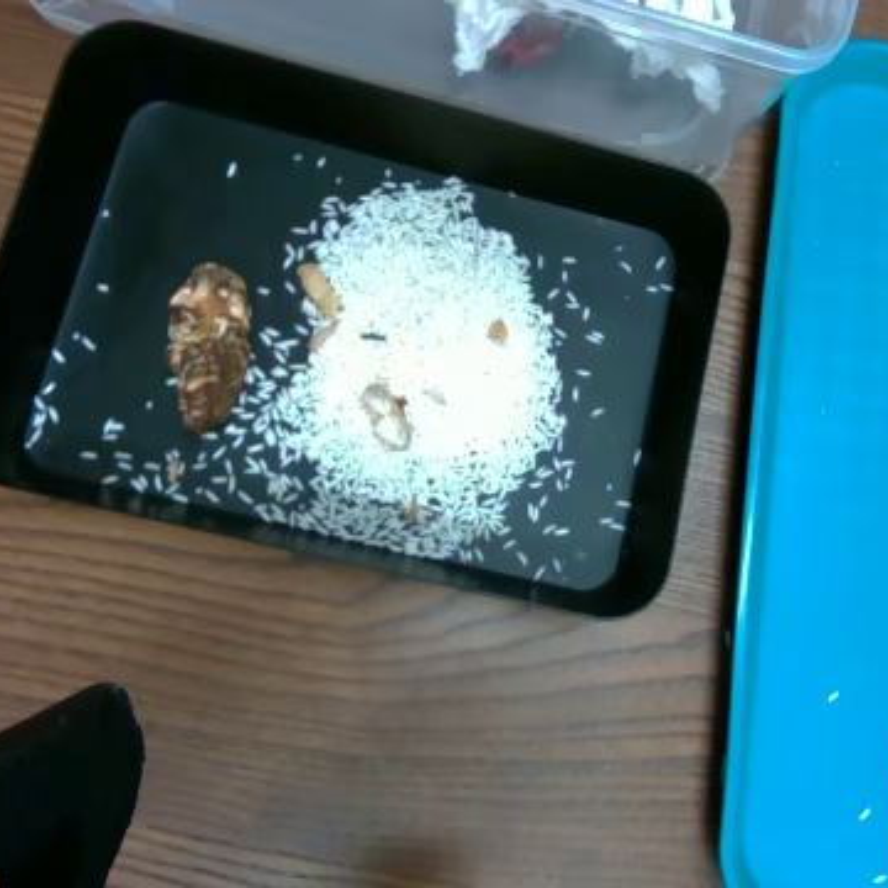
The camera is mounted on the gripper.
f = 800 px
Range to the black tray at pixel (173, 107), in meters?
Roughly 0.343 meters
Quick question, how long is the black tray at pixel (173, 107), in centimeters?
Roughly 27.3 centimeters
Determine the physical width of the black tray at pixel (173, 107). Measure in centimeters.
Roughly 18.9 centimeters
